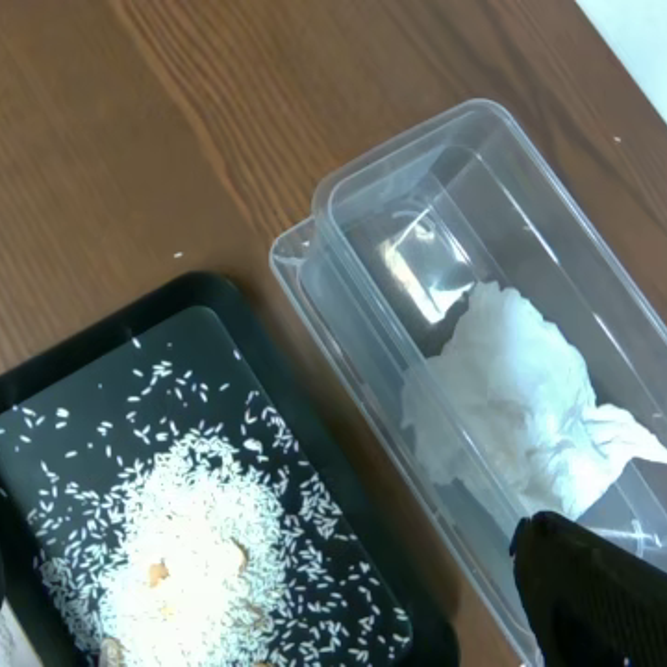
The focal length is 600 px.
Input: How far would my fingertips travel in a straight line to get to the white napkin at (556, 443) in centimeters? Round it.
Output: About 33 centimeters
Input: How far must the jaws travel forward to reach the level of the black tray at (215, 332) in centimeters? Round it.
Output: About 27 centimeters
Input: Test item: indicate whether the black tray is located left or right of the gripper.
Output: Left
